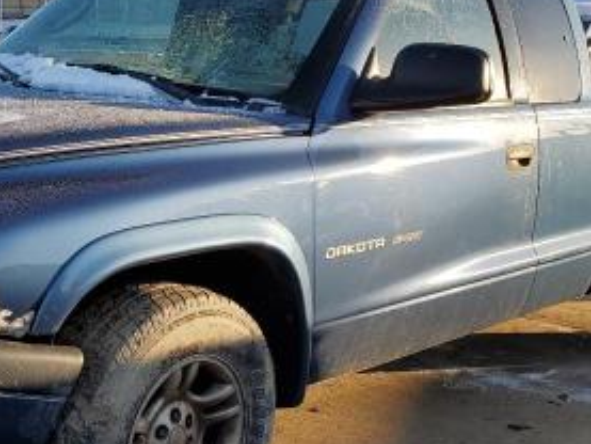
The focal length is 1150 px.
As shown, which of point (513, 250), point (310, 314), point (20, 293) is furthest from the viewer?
point (513, 250)

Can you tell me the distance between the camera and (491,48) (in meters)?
4.48

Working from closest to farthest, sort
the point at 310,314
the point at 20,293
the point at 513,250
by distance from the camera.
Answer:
the point at 20,293 < the point at 310,314 < the point at 513,250

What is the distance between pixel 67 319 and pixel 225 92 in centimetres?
117

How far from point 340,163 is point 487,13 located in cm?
129

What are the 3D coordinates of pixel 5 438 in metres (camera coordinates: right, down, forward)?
(-0.68, 0.51, 2.63)

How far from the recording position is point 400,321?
3878 millimetres

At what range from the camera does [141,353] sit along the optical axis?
2.87 m

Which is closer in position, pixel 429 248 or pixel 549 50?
pixel 429 248

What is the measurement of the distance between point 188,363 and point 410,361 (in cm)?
263

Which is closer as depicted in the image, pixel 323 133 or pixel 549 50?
pixel 323 133

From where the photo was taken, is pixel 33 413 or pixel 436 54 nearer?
pixel 33 413

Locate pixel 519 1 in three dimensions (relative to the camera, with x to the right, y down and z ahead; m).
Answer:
(0.86, -0.85, 4.71)

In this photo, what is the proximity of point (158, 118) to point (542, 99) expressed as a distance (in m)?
1.87

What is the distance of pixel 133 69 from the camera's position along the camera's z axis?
3923mm

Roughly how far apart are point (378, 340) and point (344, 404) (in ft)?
3.43

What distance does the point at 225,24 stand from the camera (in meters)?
3.96

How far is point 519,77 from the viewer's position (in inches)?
179

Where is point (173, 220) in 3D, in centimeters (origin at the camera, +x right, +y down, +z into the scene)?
(-31, 0, 297)

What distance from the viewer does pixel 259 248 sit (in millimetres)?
3256

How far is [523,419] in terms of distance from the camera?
15.8 ft

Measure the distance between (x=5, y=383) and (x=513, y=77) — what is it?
2.61 meters

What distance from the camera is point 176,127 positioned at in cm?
327
